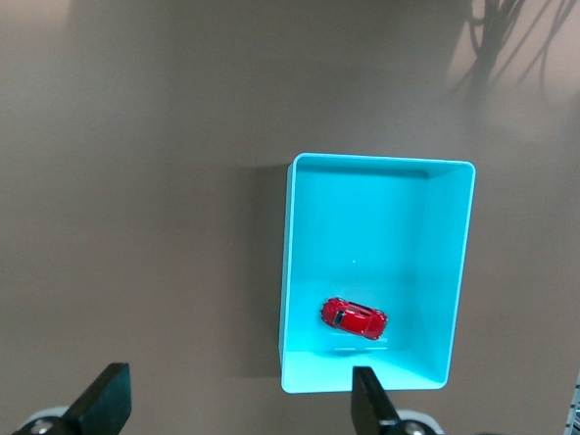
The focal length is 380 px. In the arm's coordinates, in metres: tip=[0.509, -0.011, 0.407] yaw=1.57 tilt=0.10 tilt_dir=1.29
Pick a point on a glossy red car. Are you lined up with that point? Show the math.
Glossy red car: at (346, 315)
Spot straight below the gripper: (232, 240)
Offset right in the image ≈ 0.154 m
Offset up in the image ≈ -0.104 m
Image right, in the arm's axes = (cos(yaw), sin(yaw)) = (cos(1.57), sin(1.57)) = (0.001, 1.000)
Image up, in the arm's axes = (-sin(yaw), cos(yaw)) = (-1.000, 0.001)
Move = offset right * image right + offset up * image up = 0.154 * (0.001, 1.000) + (-0.104) * (-1.000, 0.001) = (0.104, 0.154) m
Goal = tip + move = (0.509, -0.011) + (0.104, 0.154) = (0.613, 0.143) m
Distance to move = sqrt(0.104^2 + 0.154^2) = 0.186 m
Lined up (within 0.02 m)? 0.186 >= 0.02, so no
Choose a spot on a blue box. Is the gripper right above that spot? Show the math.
Blue box: at (378, 224)
Spot straight below the gripper: (232, 240)
Offset right in the image ≈ 0.217 m
Offset up in the image ≈ 0.016 m
Image right, in the arm's axes = (cos(yaw), sin(yaw)) = (cos(1.57), sin(1.57)) = (0.001, 1.000)
Image up, in the arm's axes = (-sin(yaw), cos(yaw)) = (-1.000, 0.001)
Move = offset right * image right + offset up * image up = 0.217 * (0.001, 1.000) + 0.016 * (-1.000, 0.001) = (-0.016, 0.217) m
Goal = tip + move = (0.509, -0.011) + (-0.016, 0.217) = (0.493, 0.206) m
Distance to move = sqrt((-0.016)^2 + 0.217^2) = 0.218 m
Lined up (within 0.02 m)? 0.218 >= 0.02, so no
